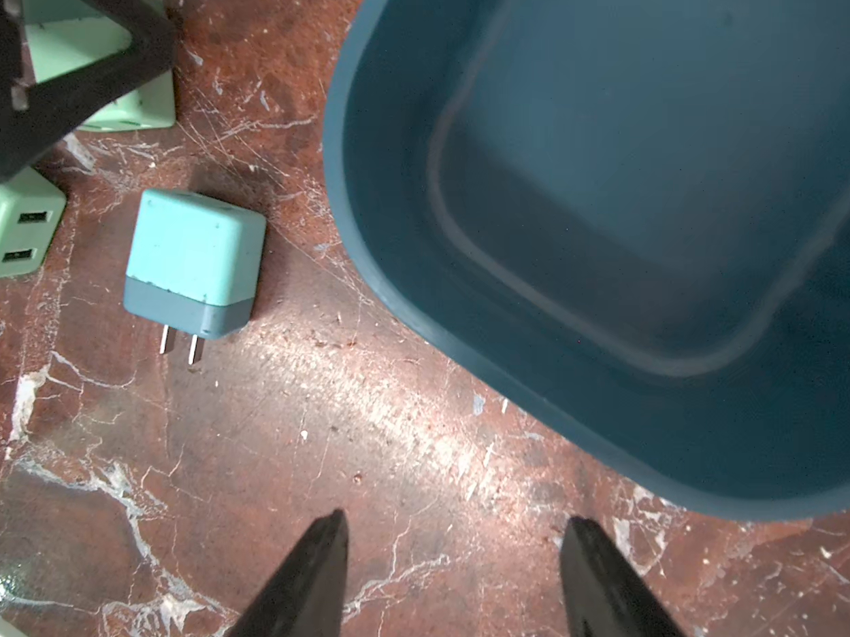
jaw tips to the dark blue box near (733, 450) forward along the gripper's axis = 3.3 centimetres
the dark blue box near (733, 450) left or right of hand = right
